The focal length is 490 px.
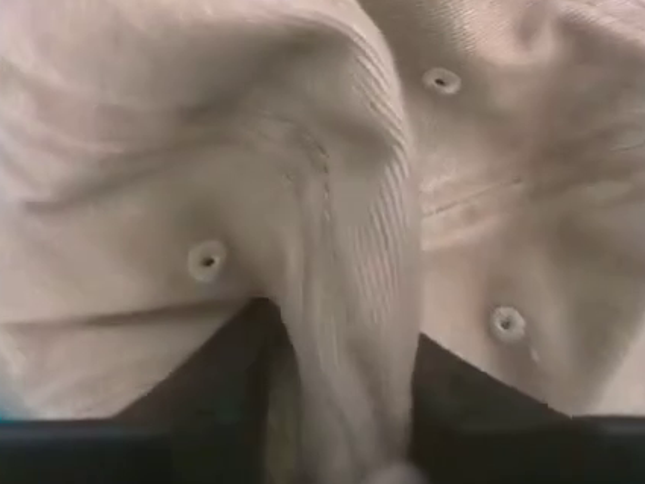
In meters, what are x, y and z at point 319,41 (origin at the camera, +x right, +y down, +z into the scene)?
(-0.001, -0.032, 0.078)

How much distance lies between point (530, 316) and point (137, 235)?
9.3 cm

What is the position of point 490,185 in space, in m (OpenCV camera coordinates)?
(0.041, -0.014, 0.128)

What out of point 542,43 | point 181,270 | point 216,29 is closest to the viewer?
point 216,29

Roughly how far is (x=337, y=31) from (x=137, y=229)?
5.4cm

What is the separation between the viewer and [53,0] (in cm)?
8.1

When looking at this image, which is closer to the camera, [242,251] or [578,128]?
[242,251]

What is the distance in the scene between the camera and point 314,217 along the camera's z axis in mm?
83

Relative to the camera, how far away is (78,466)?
34 millimetres

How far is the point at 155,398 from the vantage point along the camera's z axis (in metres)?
0.061

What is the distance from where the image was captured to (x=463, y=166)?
12.6 cm

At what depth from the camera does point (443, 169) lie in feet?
0.409

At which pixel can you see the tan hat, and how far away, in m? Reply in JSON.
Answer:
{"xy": [284, 187], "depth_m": 0.087}

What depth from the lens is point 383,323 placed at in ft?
0.251

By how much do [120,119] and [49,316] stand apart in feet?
0.151

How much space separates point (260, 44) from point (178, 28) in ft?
0.044

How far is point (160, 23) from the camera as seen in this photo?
0.076 meters

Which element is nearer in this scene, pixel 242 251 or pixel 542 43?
pixel 242 251
